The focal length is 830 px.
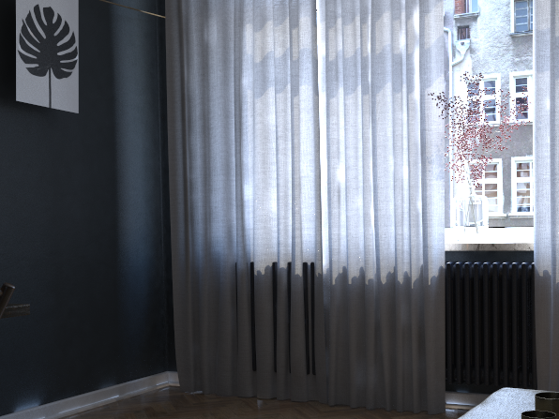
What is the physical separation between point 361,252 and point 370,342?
0.46 m

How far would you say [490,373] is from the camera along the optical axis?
3.91 m

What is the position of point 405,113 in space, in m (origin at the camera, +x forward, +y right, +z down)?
(4.08, 0.62, -0.47)

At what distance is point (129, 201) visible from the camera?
4.76 meters

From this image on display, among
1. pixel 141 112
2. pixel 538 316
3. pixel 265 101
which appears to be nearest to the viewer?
pixel 538 316

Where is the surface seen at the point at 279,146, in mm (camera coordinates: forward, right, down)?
(4437, 0, -330)

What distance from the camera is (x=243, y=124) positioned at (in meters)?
4.58

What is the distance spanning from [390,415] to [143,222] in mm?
1837

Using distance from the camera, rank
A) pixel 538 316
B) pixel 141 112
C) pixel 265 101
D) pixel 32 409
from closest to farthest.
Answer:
pixel 538 316
pixel 32 409
pixel 265 101
pixel 141 112

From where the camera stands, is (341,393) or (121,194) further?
(121,194)

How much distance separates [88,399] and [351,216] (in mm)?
1673

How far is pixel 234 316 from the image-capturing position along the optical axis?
4.60m

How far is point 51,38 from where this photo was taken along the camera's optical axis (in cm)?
413

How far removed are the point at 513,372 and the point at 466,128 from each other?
1182 millimetres

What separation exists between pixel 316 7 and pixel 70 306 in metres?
2.11

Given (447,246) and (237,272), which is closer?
(447,246)

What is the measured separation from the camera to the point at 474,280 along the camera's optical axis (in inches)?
155

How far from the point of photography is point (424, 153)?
4.00 meters

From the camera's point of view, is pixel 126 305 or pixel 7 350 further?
pixel 126 305

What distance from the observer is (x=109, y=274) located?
4590 mm

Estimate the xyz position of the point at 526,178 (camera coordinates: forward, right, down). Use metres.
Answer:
(4.18, 1.26, -0.16)

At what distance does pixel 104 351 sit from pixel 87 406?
12.6 inches

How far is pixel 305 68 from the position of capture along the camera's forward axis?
4402 mm
